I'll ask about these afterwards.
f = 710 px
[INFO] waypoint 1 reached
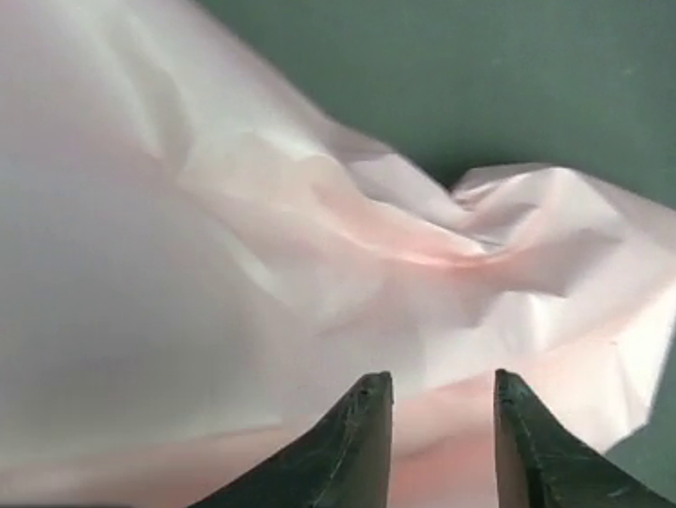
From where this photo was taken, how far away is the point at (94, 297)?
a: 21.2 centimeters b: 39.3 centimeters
a: 21.2 centimeters
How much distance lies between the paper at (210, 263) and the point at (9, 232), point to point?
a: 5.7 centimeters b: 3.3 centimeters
a: 5.7 centimeters
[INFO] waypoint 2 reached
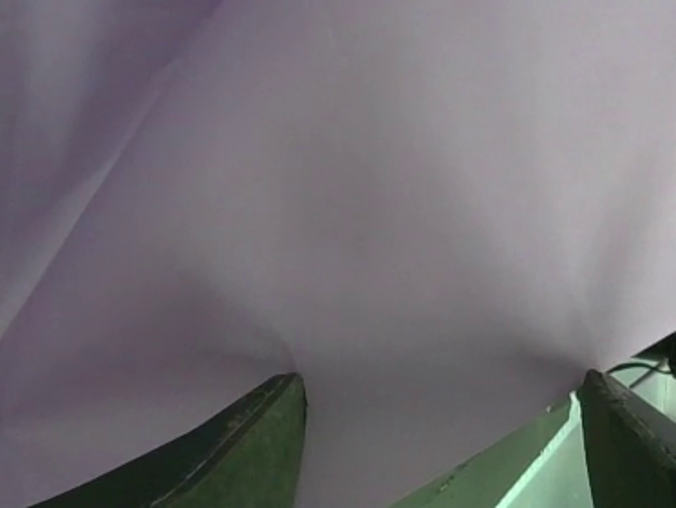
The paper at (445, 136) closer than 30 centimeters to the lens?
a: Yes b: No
a: Yes
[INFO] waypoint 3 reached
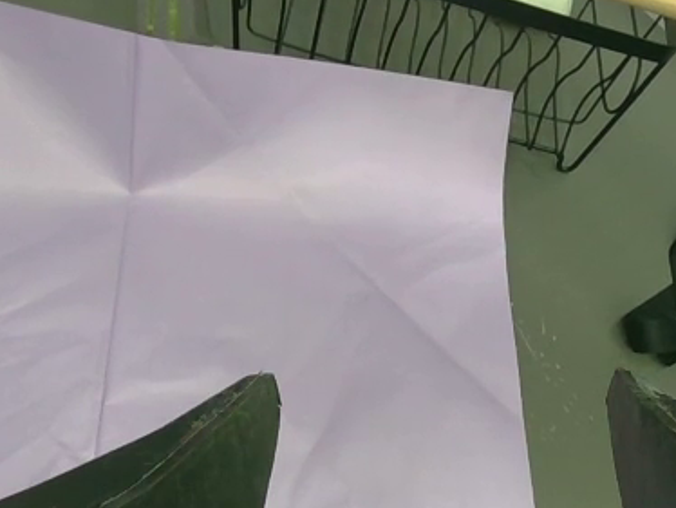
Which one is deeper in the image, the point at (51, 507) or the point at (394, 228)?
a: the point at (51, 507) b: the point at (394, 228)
b: the point at (394, 228)
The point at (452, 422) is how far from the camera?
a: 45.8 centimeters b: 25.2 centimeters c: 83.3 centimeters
a: 45.8 centimeters
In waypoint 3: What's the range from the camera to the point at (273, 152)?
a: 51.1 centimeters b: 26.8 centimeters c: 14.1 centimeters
a: 51.1 centimeters
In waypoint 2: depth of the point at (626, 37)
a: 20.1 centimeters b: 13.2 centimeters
b: 13.2 centimeters
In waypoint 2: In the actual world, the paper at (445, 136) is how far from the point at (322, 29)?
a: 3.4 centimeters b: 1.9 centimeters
a: 3.4 centimeters
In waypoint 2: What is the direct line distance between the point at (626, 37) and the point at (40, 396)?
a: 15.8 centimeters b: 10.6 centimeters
a: 15.8 centimeters
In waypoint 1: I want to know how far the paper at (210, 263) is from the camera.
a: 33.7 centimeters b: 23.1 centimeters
b: 23.1 centimeters
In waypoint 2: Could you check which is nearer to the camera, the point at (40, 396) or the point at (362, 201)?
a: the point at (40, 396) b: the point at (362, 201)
b: the point at (362, 201)
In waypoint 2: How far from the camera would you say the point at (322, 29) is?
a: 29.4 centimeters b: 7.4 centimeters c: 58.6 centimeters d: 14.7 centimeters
d: 14.7 centimeters
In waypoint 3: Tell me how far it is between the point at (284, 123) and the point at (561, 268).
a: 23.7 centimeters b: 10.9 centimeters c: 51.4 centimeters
a: 23.7 centimeters
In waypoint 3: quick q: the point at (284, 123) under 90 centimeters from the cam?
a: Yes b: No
a: Yes
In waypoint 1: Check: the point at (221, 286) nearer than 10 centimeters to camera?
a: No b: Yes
a: No
